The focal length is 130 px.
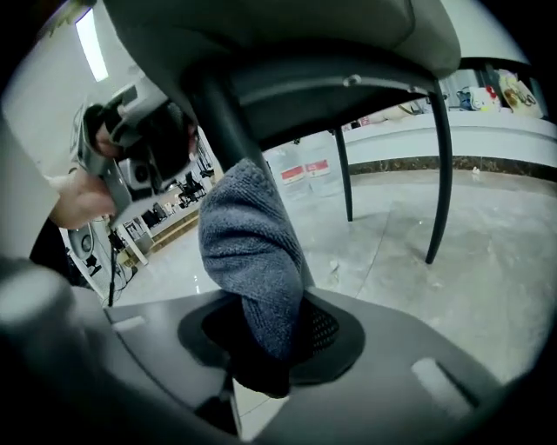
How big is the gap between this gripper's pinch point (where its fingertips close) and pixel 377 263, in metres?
0.365

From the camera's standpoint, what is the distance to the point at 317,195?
94.1 centimetres

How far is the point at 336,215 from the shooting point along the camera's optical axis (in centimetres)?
62.4

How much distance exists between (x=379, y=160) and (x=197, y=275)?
152.2 centimetres

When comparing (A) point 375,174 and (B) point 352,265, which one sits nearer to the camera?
(B) point 352,265

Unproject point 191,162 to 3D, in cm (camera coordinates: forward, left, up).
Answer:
(13.6, 10.3, 6.9)

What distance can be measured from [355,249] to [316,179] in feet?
2.002

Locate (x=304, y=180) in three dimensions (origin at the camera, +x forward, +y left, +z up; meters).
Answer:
(1.004, -0.216, 0.315)

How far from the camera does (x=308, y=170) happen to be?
89.7 cm

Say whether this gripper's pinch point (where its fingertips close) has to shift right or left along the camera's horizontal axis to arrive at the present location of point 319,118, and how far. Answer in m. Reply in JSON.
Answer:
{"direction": "right", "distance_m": 0.119}

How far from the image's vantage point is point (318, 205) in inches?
32.06

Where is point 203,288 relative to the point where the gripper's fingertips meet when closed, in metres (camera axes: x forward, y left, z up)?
(0.408, 0.329, -0.262)

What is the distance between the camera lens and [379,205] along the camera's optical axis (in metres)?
0.540

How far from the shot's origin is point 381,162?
2.825 feet

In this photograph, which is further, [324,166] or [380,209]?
[324,166]

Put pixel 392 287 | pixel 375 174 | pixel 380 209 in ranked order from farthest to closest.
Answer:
1. pixel 375 174
2. pixel 380 209
3. pixel 392 287

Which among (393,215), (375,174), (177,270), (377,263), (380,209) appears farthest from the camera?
(375,174)

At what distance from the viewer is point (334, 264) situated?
382 mm

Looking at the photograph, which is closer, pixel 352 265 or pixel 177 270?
pixel 352 265

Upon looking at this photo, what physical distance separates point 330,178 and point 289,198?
1.203 ft

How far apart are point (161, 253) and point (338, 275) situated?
194.4cm

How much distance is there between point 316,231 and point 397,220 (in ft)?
1.118

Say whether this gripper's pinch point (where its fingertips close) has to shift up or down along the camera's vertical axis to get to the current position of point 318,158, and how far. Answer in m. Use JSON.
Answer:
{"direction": "up", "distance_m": 0.459}

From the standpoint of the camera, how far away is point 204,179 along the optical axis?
11.283 ft

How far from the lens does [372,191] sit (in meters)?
0.688

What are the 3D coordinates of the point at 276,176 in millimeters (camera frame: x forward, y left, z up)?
(1048, 5, 356)

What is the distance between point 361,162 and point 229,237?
51.47 inches
